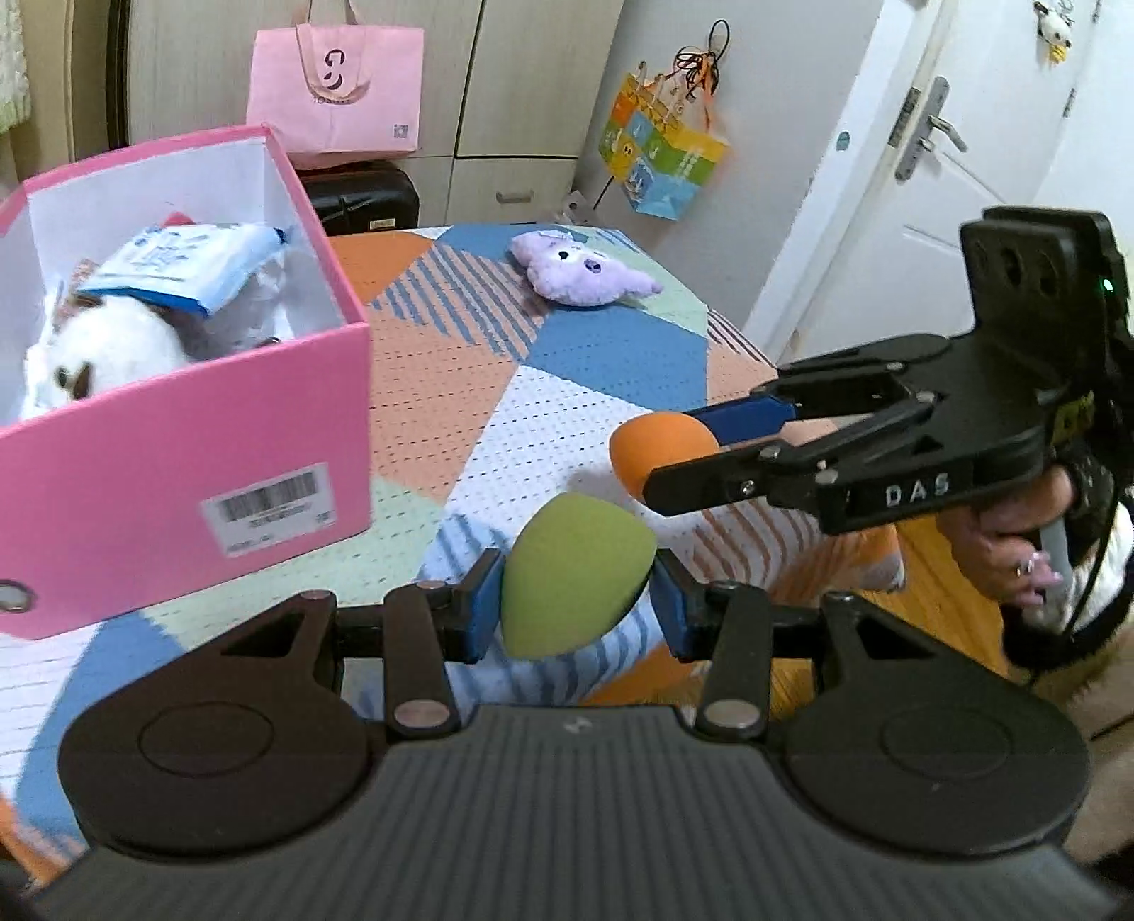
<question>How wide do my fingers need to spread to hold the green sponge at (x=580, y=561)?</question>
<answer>Approx. 36 mm</answer>
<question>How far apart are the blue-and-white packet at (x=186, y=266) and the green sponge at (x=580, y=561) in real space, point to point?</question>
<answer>Approx. 250 mm</answer>
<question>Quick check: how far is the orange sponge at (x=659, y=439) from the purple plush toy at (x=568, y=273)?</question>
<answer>Approx. 206 mm</answer>
